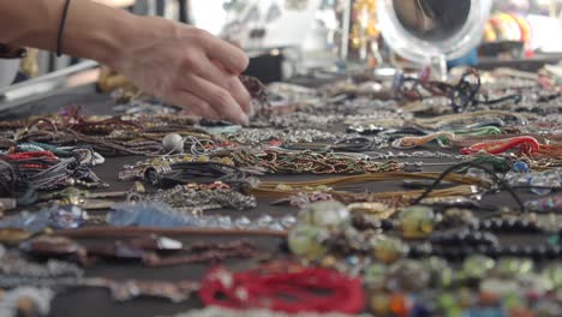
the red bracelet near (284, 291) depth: 63.0 cm.
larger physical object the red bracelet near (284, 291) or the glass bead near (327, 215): The red bracelet.
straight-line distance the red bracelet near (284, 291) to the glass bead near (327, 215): 7.3 cm.
